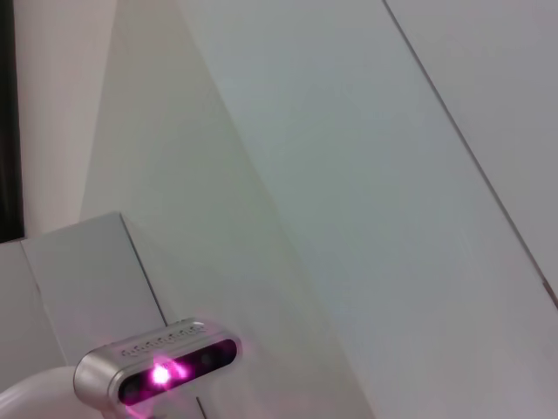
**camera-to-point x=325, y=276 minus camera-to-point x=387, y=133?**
17 cm.

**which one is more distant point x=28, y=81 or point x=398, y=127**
Point x=28, y=81.

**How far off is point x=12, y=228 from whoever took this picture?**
325 cm.

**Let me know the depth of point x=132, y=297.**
166 cm.

